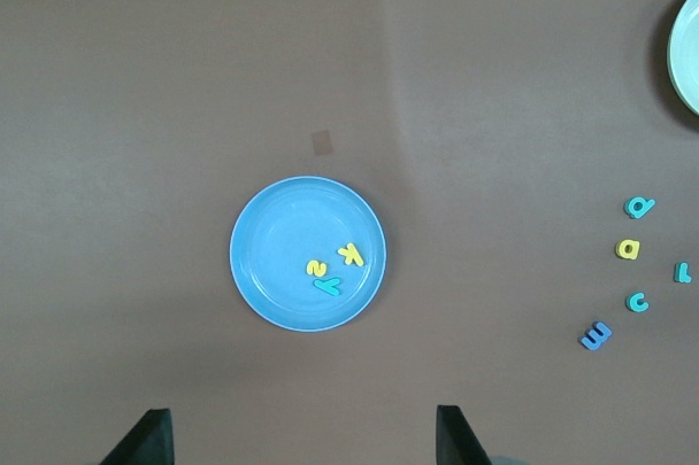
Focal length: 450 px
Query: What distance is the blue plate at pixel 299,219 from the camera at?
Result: That's 0.576 m.
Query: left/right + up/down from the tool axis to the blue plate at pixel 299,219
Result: 0.036 m left and 0.061 m up to line up with the blue plate at pixel 299,219.
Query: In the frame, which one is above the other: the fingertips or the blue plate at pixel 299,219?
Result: In the frame, the blue plate at pixel 299,219 is above the fingertips.
